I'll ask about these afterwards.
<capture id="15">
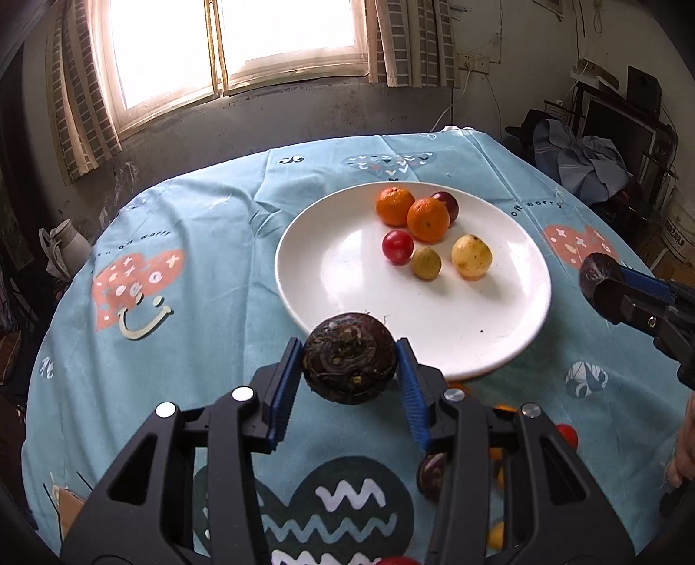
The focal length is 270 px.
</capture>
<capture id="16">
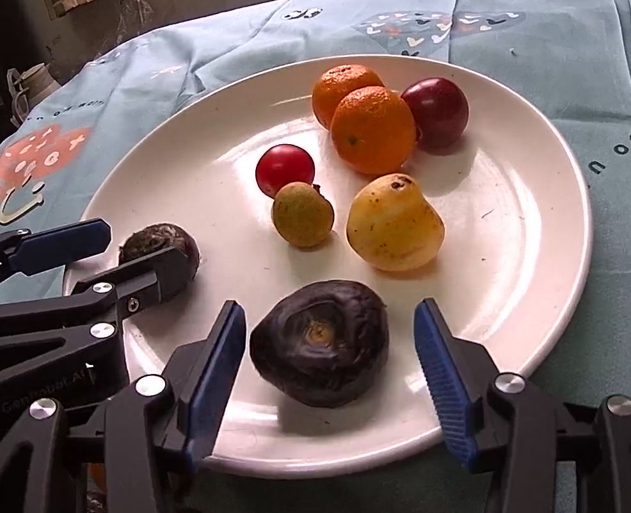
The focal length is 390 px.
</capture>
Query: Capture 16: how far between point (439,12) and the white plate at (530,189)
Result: The distance is about 10.3 in.
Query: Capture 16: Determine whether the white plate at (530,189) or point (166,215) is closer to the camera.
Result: The white plate at (530,189), I think.
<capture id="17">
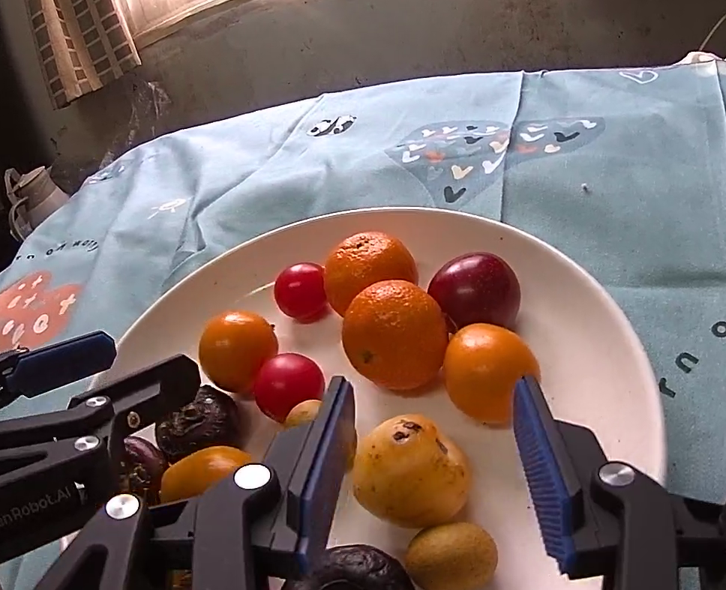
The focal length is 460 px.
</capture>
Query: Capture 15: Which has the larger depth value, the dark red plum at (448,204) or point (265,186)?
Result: Point (265,186), it's more distant.
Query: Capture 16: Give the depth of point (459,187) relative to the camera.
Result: I'd estimate 7.3 in.
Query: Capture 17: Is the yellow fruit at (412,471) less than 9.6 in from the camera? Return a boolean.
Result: true
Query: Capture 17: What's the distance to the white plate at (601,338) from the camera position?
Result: Depth: 6.2 in.
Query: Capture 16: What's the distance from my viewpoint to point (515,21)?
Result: Point (515,21) sits about 10.6 in away.
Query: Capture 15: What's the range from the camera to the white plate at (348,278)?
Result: That's 9.6 in.
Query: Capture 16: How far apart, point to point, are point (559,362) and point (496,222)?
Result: They're about 2.8 in apart.
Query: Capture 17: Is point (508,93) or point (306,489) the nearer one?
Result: The closer one is point (306,489).
